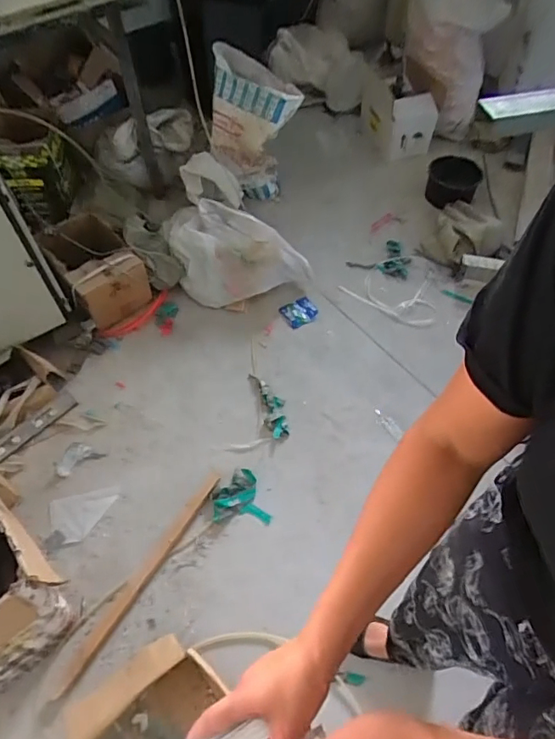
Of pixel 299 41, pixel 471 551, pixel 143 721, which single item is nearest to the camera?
pixel 471 551

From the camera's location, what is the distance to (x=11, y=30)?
1574 millimetres

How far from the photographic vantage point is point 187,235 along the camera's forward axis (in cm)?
180.7

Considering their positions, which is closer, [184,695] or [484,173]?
[184,695]

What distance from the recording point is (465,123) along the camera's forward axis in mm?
2297

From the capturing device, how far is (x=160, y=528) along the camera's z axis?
1.469 metres

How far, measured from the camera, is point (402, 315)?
1879 millimetres

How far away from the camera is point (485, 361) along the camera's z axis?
13.62 inches

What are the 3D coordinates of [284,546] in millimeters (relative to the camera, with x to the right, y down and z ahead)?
(21, 503, 1418)

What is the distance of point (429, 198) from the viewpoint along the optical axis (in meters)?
2.095

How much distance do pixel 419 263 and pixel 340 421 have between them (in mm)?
765

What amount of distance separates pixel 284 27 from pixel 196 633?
2519 millimetres

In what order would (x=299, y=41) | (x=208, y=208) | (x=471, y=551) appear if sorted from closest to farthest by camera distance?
(x=471, y=551)
(x=208, y=208)
(x=299, y=41)

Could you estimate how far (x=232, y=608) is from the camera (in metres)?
1.338

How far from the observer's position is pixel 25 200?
200.0 centimetres

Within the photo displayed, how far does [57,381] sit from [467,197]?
5.930 ft

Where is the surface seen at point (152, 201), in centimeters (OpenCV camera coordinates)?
(-55.6, -74.8, 221.3)

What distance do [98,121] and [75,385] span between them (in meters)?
1.273

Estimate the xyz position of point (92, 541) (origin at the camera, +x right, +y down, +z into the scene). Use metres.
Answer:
(-0.537, 0.500, 1.451)

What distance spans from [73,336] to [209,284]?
525 mm

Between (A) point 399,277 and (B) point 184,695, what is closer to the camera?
(B) point 184,695

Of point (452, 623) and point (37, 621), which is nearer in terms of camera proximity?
point (452, 623)

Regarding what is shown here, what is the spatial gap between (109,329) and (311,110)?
141.2 cm
